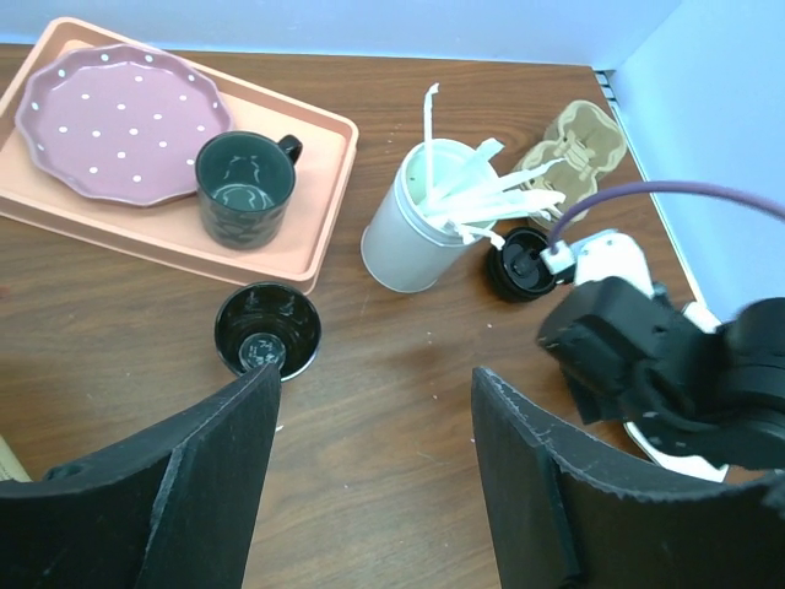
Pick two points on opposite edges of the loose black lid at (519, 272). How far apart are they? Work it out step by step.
Real size ≈ 9.0 cm
Opposite edges: (510, 229), (526, 301)
Size in pixels = sqrt((526 - 510)^2 + (301 - 229)^2) = 74 px
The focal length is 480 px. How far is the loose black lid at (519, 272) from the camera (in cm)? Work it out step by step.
Depth = focal length * real size / size in pixels = 480 * 9.0 / 74 = 58.4 cm
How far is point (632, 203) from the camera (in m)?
0.754
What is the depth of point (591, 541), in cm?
6.2
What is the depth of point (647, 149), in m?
0.847
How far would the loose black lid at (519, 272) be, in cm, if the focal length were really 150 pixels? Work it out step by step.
Depth = focal length * real size / size in pixels = 150 * 9.0 / 74 = 18.2 cm
